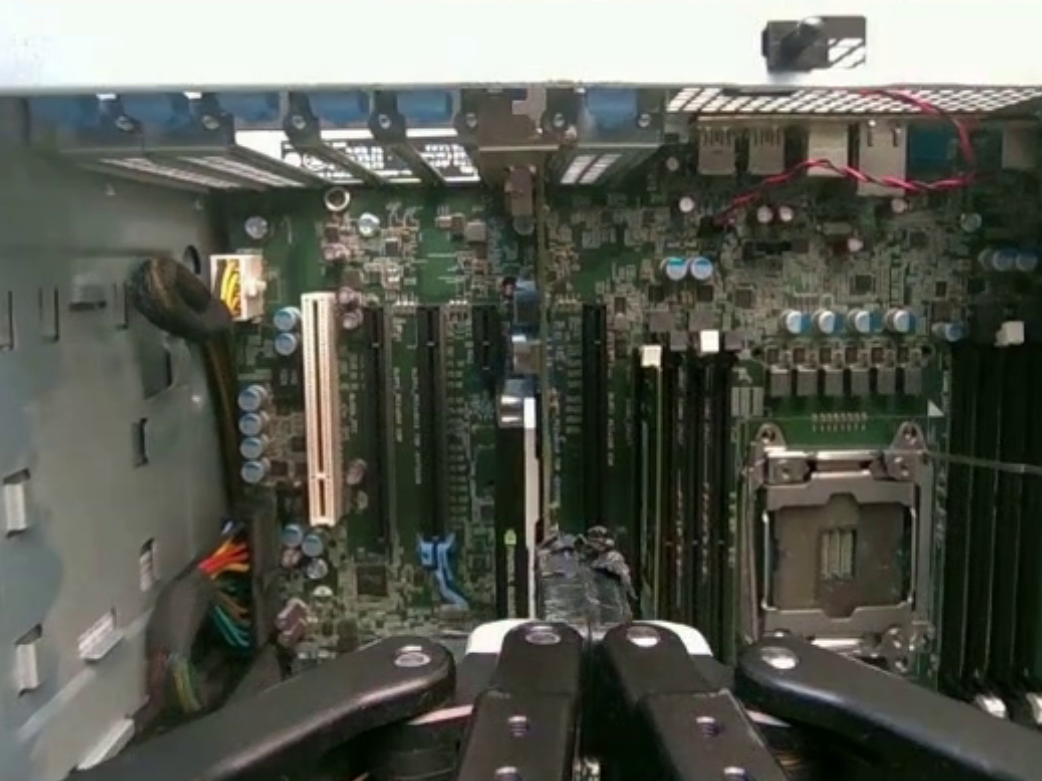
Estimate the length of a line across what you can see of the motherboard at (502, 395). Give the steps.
True span ~ 27.3 cm
Edges: (241, 391), (954, 402)
Span in the image = sqrt((954 - 241)**2 + (402 - 391)**2) = 713 px
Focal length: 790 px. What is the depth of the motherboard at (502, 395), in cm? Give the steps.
Depth = focal length * true span / span in the image = 790 * 27.3 / 713 = 30.2 cm
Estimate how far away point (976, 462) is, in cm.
27.1
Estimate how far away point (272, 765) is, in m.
0.08
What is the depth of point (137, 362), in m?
0.24
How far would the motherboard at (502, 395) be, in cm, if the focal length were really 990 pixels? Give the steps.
Depth = focal length * true span / span in the image = 990 * 27.3 / 713 = 37.9 cm
